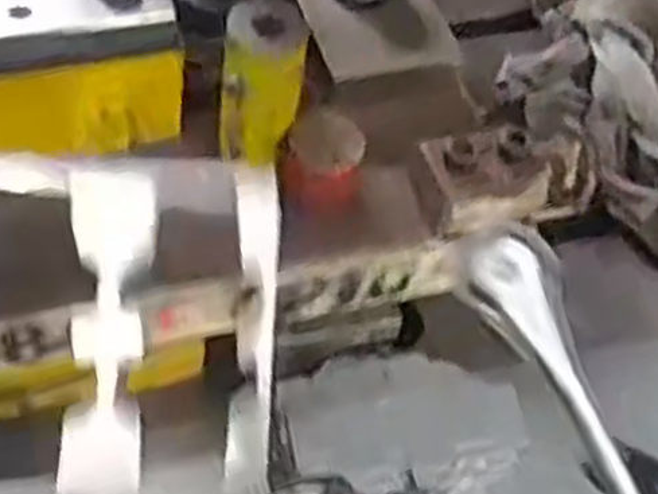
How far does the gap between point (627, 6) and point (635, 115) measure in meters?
0.094

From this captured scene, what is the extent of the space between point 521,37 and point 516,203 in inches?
13.02

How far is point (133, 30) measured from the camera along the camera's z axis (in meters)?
0.512

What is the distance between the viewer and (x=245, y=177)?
0.401m

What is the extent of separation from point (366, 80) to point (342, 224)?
0.089 m

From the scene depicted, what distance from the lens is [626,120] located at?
0.760 meters

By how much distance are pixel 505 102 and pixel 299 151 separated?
0.300 m

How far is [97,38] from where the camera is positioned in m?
0.510

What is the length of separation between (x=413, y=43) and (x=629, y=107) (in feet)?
0.706

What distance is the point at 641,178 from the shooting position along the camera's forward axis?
76.4cm

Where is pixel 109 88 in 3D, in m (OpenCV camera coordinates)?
(-0.114, -0.083, 0.534)

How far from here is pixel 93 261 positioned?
36.6 cm

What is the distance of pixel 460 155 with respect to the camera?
21.51 inches

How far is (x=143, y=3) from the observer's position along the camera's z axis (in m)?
0.514

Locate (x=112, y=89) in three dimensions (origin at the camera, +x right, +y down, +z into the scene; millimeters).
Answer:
(-113, -82, 535)

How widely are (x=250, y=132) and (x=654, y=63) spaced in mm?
398

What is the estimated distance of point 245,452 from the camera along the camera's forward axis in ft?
1.341

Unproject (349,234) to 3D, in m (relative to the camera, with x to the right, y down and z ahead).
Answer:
(0.010, -0.007, 0.561)
